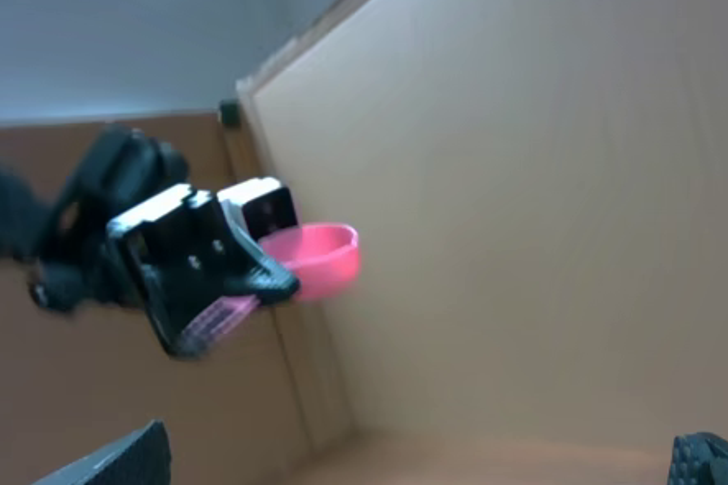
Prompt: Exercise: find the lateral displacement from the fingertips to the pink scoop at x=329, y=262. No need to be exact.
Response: 7 cm left.

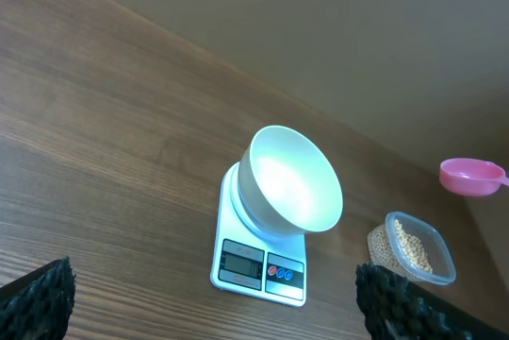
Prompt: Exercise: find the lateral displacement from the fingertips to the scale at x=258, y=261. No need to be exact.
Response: 5 cm right.

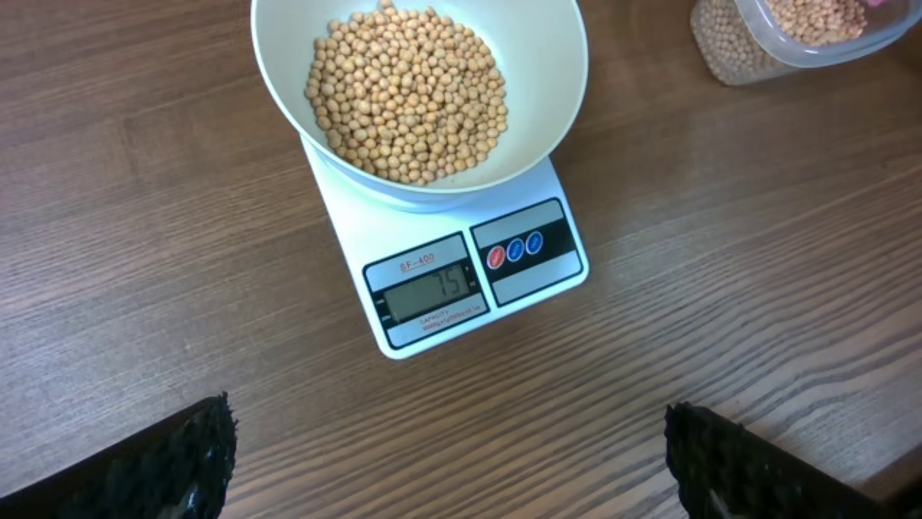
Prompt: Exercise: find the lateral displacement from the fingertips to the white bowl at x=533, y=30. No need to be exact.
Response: 4 cm right.

